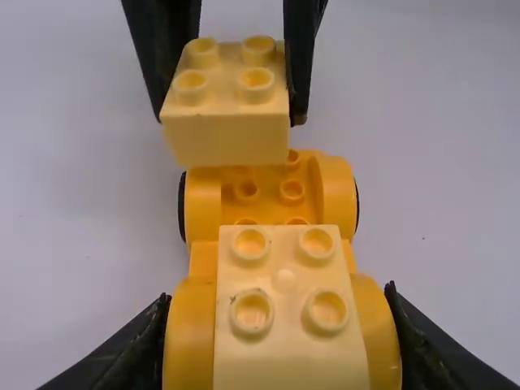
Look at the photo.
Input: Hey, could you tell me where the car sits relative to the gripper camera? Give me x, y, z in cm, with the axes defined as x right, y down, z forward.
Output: -1.9, 0.3, 9.5
